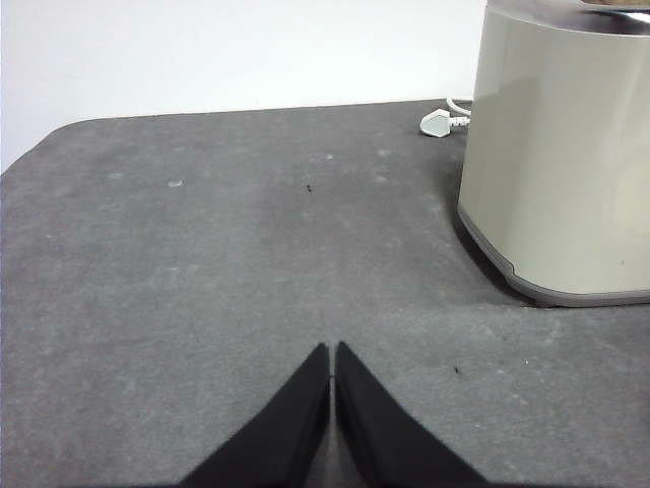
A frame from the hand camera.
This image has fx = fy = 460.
| closer: point (234,447) or point (483,402) | point (234,447) |
| point (176,379) range from camera | 0.270 metres |
| camera-to-point (493,34) distance | 0.291 metres |
| z offset point (119,313) from point (168,393) | 0.058 metres |
